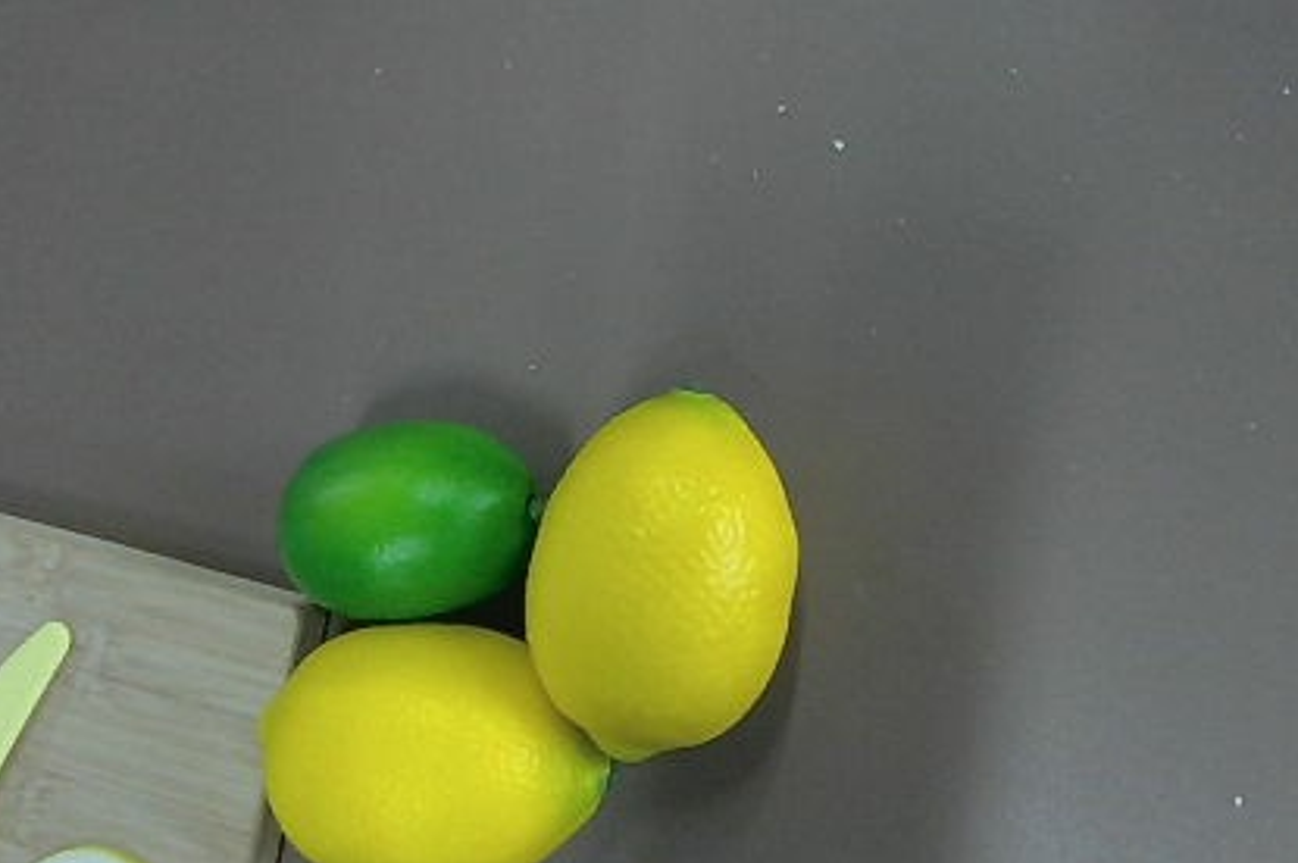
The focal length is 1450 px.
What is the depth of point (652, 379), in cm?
40.7
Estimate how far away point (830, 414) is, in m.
0.40
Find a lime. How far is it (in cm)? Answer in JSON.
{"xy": [405, 520], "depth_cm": 37.0}
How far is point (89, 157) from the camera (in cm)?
44.8
